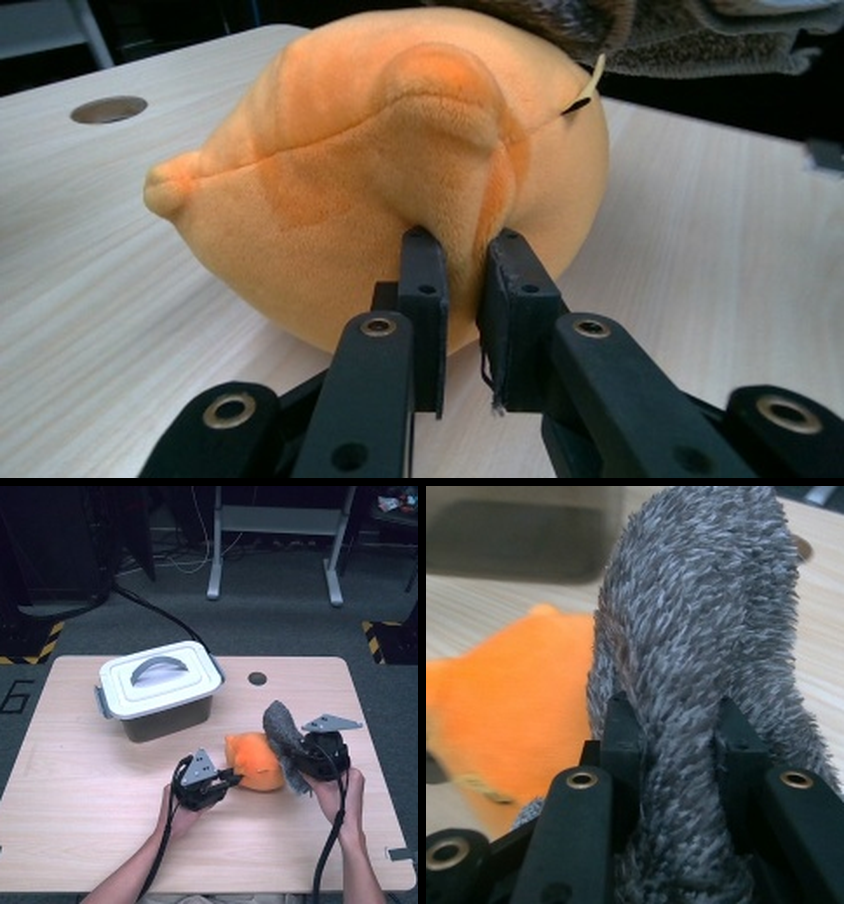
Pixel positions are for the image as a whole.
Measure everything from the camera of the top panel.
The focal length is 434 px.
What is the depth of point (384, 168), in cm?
9.4
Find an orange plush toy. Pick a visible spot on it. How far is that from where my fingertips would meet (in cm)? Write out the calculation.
Where the fingertips would meet: at (459, 268), depth ≈ 11.4 cm
Orange plush toy: at (379, 169), depth ≈ 9.5 cm
Ahead = object depth - fingertip depth = 9.5 - 11.4 = -1.9 cm
Right of the fingertips ≈ -1.9 cm
Down from the fingertips ≈ -2.2 cm
Distance = √(ahead² + right² + down²) = √((-1.9)² + (-1.9)² + (-2.2)²) = 3.5 cm
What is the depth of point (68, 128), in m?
0.294
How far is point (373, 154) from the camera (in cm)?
9.4
